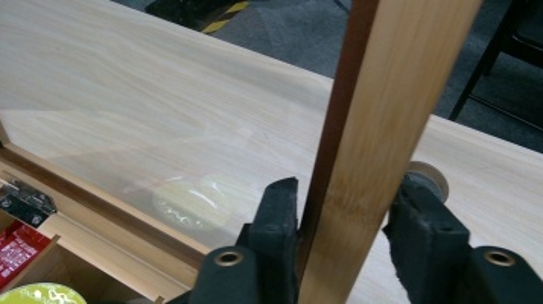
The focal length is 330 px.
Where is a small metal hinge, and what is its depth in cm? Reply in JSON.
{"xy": [22, 201], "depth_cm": 18.6}
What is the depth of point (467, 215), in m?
0.27
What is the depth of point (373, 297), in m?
0.23
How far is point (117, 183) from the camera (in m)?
0.28
